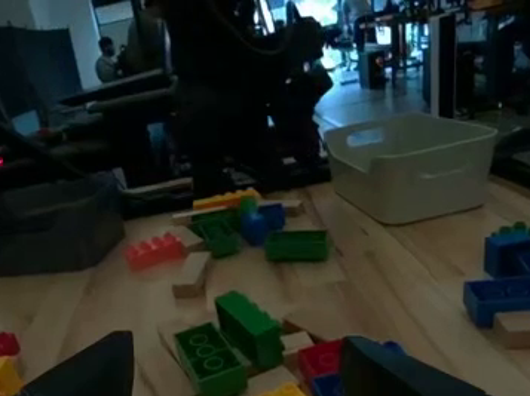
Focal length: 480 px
### If the photo were read like a map with north at the top, which of the blue brick seen at (505, 245) or the green brick seen at (214, 370) would be further south?
the green brick

### Going from the bottom of the image toward the top, which do you get to later: the blue block seen at (517, 294) or the green brick seen at (214, 370)?
the blue block

### If the image were spun a whole turn in its own plane, would the green brick seen at (214, 370) lie to the left or right of the blue block seen at (517, 294)?
left

### Would shifting the green brick seen at (214, 370) a little to the left in the picture bring it closer to the blue brick seen at (505, 245) there?
no

### Camera's-eye view: which sideways move, left or right, would risk hitting the blue brick seen at (505, 245)?
right

